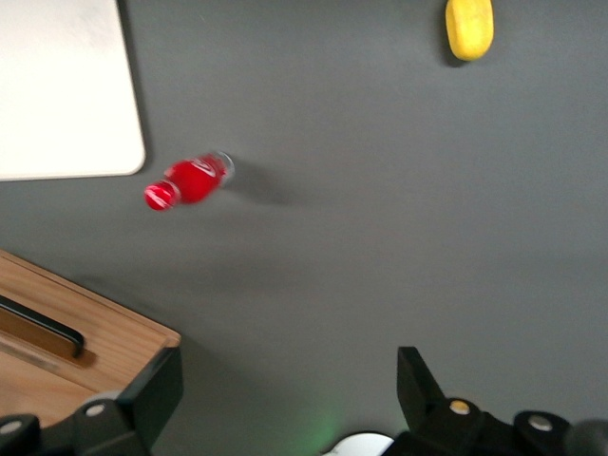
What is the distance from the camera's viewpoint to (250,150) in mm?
517

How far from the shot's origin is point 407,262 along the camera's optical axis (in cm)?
55.7

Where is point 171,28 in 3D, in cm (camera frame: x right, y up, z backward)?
(-17.8, 26.1, -47.2)

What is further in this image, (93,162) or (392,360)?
(392,360)

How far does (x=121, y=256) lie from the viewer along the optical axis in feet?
1.902

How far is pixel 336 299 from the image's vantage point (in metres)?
0.583

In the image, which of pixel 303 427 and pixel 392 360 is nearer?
pixel 392 360

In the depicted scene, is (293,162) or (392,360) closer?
(293,162)

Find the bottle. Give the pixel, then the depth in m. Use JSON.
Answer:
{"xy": [188, 180], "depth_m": 0.403}

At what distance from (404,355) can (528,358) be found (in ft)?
1.955

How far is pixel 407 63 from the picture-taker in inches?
18.55

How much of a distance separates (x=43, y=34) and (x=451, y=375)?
0.794 meters

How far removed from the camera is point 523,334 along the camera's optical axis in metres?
0.585

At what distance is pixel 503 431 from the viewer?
9.3 centimetres

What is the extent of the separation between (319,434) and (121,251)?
0.478m

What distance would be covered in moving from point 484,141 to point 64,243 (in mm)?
650

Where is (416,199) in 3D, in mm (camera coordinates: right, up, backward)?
(155, 42, -526)

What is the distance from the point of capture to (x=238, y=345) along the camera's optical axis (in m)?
0.619
